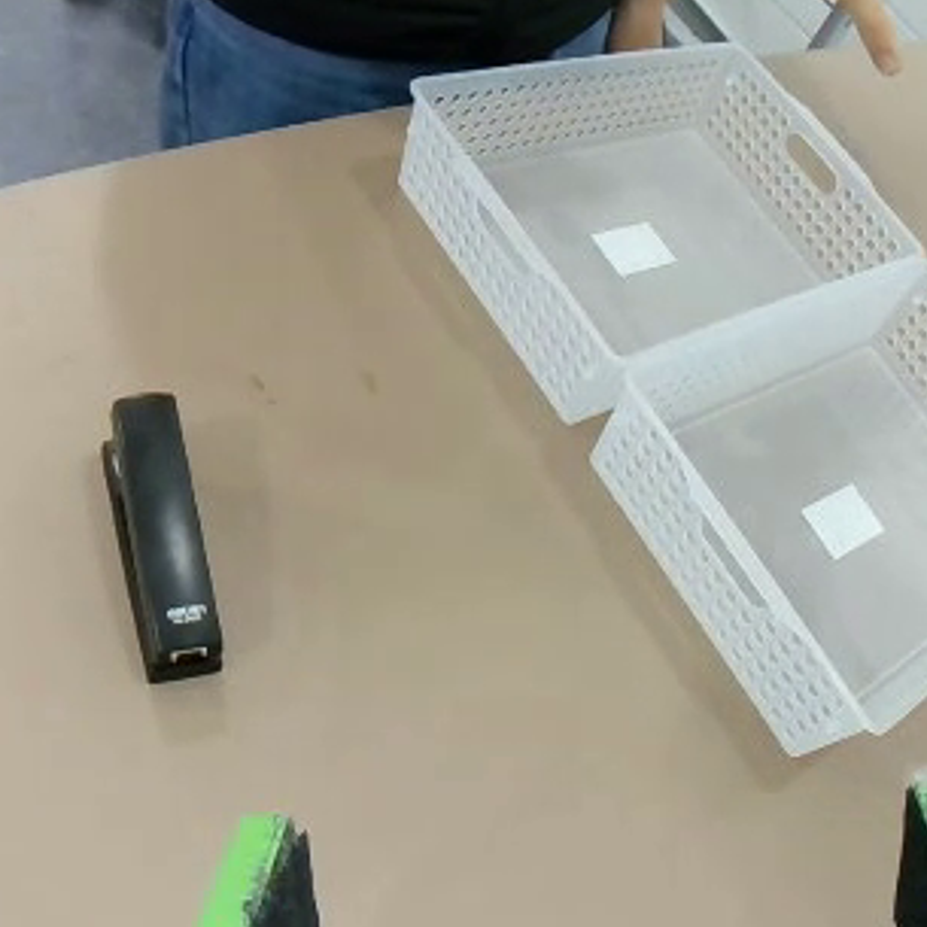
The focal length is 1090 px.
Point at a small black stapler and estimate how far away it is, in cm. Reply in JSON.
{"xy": [150, 484], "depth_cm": 42.6}
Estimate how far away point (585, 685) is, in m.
0.518
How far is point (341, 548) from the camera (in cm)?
50.3
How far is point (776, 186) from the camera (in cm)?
75.6
